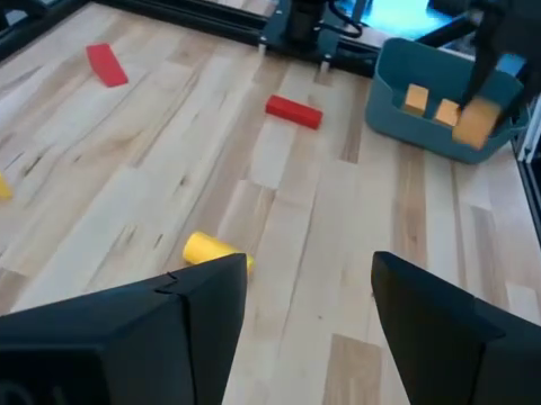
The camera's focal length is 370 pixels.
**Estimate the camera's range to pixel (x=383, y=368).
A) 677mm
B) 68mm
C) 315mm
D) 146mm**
C) 315mm

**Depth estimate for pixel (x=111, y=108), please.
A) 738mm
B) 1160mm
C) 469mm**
C) 469mm

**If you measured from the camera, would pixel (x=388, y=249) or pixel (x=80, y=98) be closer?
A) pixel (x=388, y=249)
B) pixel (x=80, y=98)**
A) pixel (x=388, y=249)

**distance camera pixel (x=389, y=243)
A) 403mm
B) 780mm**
A) 403mm

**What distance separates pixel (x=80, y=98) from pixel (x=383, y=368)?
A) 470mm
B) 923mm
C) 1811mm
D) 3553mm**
A) 470mm

